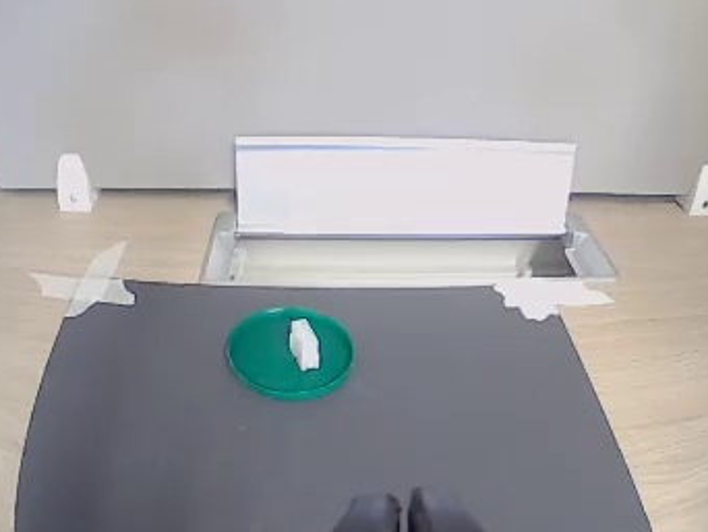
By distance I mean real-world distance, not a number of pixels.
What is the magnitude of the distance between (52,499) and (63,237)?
12.20 inches

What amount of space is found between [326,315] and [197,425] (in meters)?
0.14

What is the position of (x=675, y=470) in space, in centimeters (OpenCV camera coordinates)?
(19.5, 14.0, 29.1)

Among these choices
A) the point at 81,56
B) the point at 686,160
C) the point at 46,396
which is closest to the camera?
the point at 46,396

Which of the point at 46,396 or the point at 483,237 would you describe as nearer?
the point at 46,396

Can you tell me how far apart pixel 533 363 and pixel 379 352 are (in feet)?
0.34

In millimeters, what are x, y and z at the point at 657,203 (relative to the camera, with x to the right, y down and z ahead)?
(332, -62, 577)

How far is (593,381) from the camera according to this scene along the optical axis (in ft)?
1.21

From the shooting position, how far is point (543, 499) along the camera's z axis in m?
0.29

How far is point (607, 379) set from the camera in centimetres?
36.8

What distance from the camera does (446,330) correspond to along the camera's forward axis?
415mm

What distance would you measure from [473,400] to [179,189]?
0.37 meters

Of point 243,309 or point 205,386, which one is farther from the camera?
point 243,309

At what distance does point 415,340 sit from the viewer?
40.7 centimetres

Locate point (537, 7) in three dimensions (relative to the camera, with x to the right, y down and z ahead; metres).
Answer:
(0.151, -0.217, 0.439)

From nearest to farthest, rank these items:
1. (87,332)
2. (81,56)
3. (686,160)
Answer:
(87,332), (81,56), (686,160)

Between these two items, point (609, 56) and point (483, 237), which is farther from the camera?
point (483, 237)

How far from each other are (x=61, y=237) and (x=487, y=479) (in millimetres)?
434

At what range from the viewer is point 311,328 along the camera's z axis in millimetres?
411

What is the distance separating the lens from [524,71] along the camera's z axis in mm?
475

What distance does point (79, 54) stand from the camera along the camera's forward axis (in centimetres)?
45.0

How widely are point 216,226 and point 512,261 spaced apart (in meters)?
0.29

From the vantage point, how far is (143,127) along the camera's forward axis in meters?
0.50
